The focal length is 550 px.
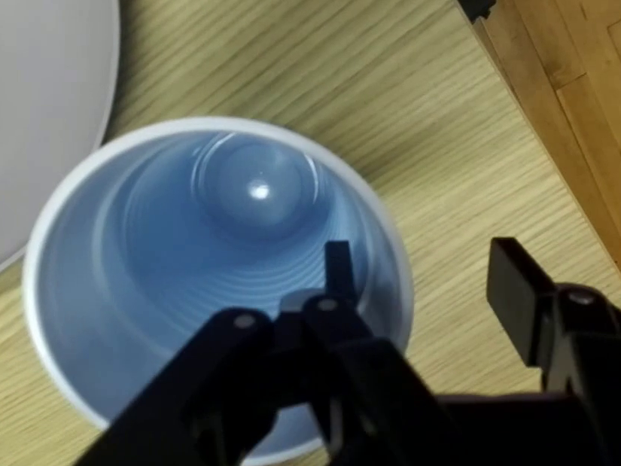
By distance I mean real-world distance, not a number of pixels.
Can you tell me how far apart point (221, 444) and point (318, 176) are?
15.5 cm

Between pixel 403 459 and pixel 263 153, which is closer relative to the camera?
pixel 403 459

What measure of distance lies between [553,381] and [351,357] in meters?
0.049

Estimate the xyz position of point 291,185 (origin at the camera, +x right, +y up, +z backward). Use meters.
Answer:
(-0.008, 0.021, -0.246)

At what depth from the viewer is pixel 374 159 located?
24.6 cm

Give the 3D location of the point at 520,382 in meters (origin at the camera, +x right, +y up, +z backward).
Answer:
(0.108, -0.076, -0.282)

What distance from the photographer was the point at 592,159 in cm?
101.3

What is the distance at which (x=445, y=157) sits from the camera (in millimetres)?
246

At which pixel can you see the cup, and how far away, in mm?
(167, 214), 211 mm

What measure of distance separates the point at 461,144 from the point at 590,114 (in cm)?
88.3

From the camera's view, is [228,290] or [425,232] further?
[425,232]

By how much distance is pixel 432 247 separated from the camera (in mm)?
259

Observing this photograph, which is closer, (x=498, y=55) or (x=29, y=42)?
(x=29, y=42)

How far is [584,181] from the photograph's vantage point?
1.025 metres

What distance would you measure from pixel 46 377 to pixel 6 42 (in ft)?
0.525

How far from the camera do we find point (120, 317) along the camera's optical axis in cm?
16.4

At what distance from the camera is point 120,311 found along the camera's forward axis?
0.542ft

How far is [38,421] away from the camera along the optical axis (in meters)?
0.289
